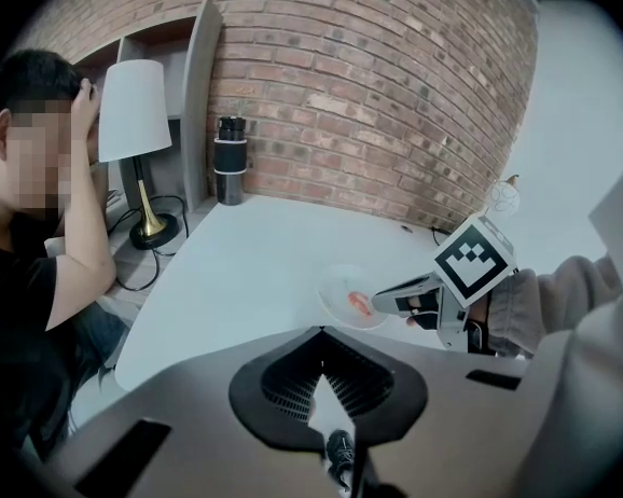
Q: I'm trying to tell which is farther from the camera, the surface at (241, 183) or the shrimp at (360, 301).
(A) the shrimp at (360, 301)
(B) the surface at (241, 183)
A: B
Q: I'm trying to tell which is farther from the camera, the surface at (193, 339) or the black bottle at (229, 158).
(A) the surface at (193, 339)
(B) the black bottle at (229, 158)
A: B
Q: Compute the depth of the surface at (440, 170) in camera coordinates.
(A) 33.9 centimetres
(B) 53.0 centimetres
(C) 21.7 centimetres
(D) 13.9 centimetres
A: B
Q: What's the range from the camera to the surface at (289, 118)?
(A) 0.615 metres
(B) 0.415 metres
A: B
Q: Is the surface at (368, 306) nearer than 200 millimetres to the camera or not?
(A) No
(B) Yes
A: A
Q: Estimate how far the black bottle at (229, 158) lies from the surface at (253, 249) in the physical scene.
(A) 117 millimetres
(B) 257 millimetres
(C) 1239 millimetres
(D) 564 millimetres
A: B
